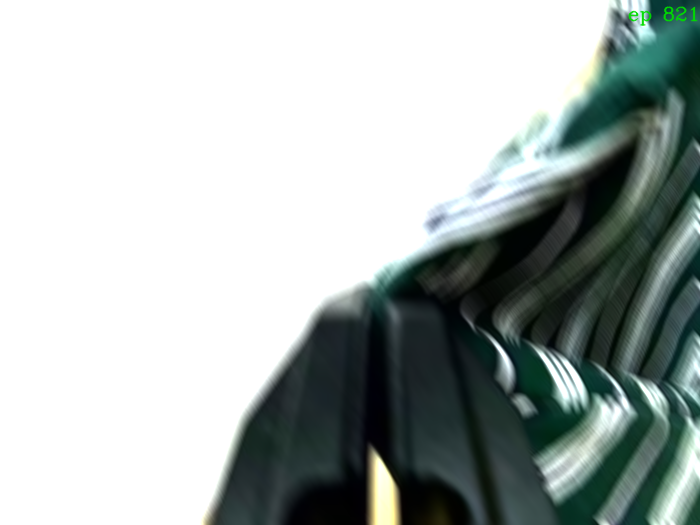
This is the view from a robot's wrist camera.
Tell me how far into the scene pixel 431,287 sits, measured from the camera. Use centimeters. 7.5 cm.
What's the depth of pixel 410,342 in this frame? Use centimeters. 6.7 cm.
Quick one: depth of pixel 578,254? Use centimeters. 9.3 cm.
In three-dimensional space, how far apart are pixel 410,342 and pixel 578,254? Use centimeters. 5.0 cm.
